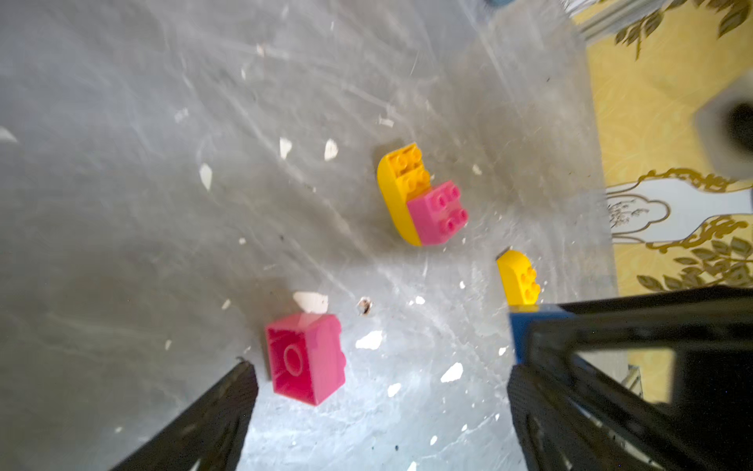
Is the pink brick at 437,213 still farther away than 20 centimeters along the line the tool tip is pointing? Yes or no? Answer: no
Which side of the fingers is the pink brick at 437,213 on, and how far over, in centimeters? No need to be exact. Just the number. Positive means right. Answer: +4
